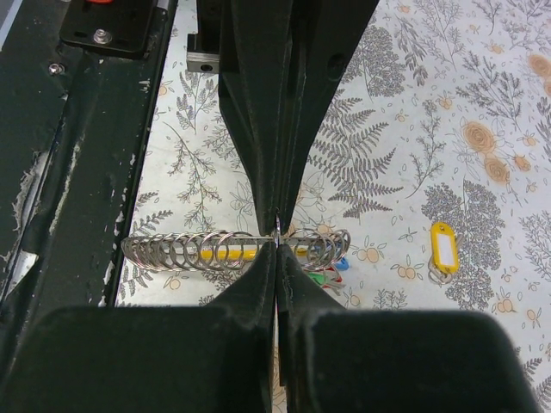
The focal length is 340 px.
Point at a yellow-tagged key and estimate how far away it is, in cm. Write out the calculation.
Location: (442, 247)
Edge pixels: (442, 222), (446, 275)
Apparent span = √((446 − 442)² + (275 − 222)²) = 53 px
Physical span ≈ 5.0 cm
Distance from the camera = focal length × physical span / apparent span = 340 × 5.0 / 53 = 32.1 cm
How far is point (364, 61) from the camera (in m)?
0.37
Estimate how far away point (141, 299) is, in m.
0.23
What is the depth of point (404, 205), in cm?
31.0
